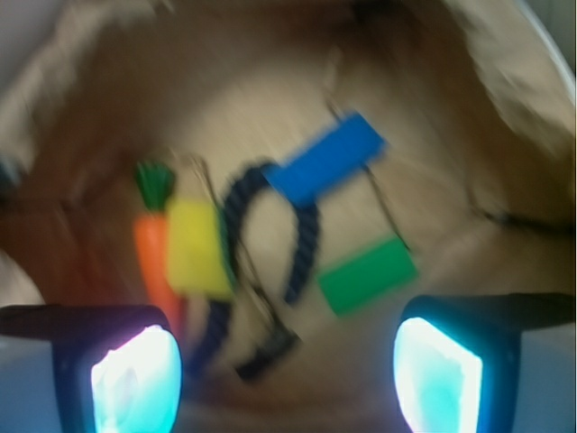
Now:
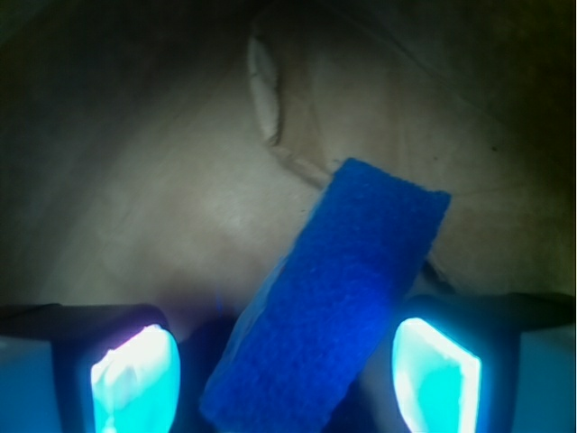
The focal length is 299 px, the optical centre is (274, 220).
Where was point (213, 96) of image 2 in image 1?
[309, 61]
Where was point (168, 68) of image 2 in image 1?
[294, 38]
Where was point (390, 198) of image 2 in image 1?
[365, 132]
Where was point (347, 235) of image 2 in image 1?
[342, 138]
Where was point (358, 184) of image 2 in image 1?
[355, 122]
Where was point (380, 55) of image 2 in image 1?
[393, 75]
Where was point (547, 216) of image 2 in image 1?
[437, 181]
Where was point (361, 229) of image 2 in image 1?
[349, 138]
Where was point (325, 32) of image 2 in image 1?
[373, 53]
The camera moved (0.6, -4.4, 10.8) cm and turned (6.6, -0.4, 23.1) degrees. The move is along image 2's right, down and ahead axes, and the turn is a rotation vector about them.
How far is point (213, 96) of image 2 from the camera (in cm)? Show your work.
In image 1: (309, 61)
Lens distortion: small
Without the rotation = (309, 61) rotated by (-6.6, 0.4, -23.1) degrees = (254, 101)
Shift in x = 254 − 213 = 41 px
Pixels from centre = 254 − 274 = -20 px
Depth = (focal length × move right − pixels from centre × move ahead) ÷ shift = (299 × 0.6 − (-20) × 10.8) ÷ 41 = (179.4 − (-216)) ÷ 41 = 395.4 ÷ 41 = 9.6 cm
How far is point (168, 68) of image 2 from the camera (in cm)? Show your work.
In image 1: (294, 38)
Lens distortion: too large to triangulate
Depth by eye ≈ 9.6 cm
